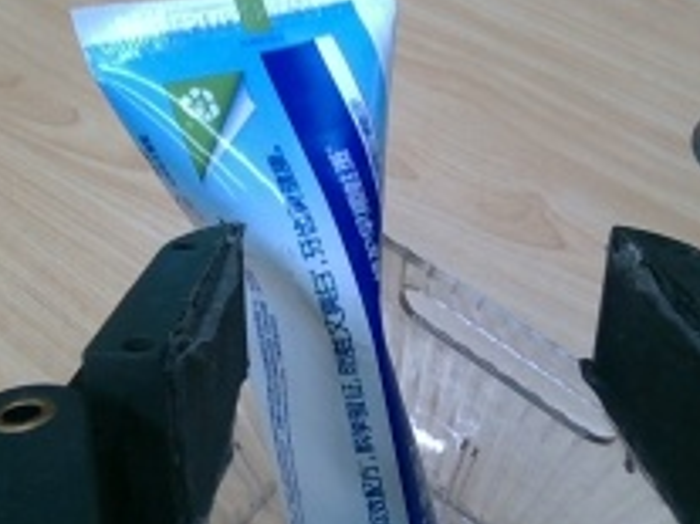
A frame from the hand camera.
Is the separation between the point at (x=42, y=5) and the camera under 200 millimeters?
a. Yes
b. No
b
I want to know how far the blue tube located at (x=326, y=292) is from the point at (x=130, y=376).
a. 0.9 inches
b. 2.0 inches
b
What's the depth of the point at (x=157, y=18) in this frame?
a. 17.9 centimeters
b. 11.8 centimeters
b
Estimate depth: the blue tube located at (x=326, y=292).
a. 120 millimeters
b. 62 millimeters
a
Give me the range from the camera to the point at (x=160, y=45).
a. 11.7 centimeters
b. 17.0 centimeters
a
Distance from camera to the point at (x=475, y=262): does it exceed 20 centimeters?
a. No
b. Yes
b
